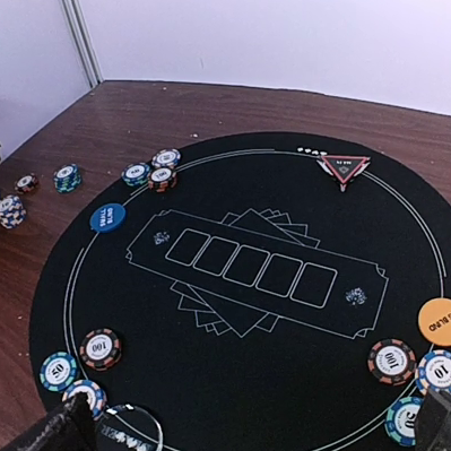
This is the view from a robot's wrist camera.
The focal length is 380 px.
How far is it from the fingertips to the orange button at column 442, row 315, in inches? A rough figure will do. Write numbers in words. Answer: Eleven inches
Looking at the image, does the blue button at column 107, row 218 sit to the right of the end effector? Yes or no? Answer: No
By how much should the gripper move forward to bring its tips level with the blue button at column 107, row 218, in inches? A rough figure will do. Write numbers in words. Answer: Fourteen inches
